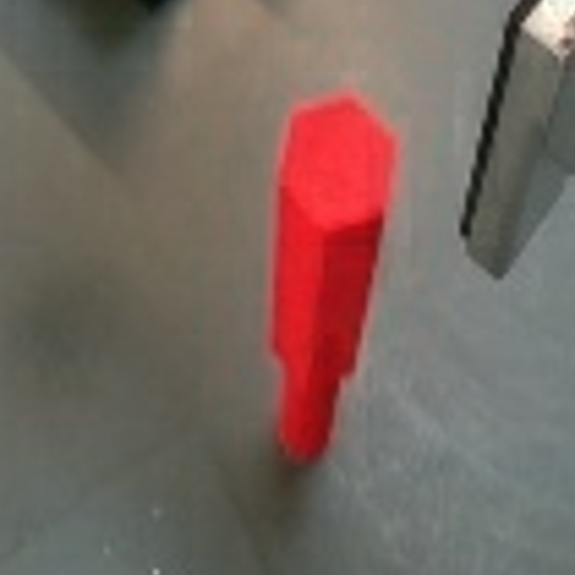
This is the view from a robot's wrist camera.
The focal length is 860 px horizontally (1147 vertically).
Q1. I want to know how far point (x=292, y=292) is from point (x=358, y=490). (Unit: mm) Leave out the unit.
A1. 76

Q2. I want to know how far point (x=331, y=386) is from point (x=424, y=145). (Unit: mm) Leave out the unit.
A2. 94

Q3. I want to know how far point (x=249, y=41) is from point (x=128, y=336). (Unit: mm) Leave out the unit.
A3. 89

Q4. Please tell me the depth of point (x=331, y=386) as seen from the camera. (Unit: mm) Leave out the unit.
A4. 203

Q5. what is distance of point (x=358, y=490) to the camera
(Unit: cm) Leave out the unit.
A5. 23.5

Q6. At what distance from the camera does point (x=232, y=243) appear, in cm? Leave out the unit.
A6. 25.9

